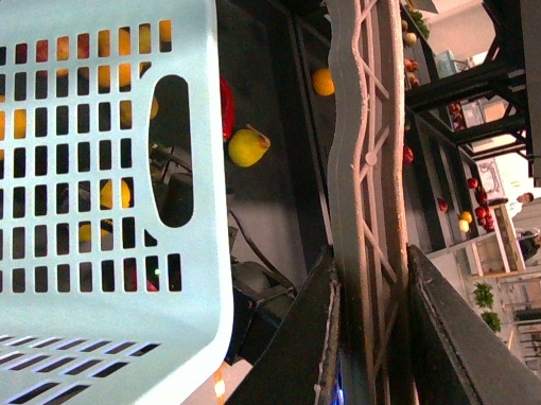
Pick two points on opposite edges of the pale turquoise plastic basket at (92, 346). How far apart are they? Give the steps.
Actual size ≈ 15.0 cm
Edges: (3, 163), (222, 163)
Size in pixels = 222 − 3 = 219 px
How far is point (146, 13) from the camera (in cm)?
28.3
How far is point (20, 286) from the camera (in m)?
0.280
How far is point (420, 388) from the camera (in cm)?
7.6
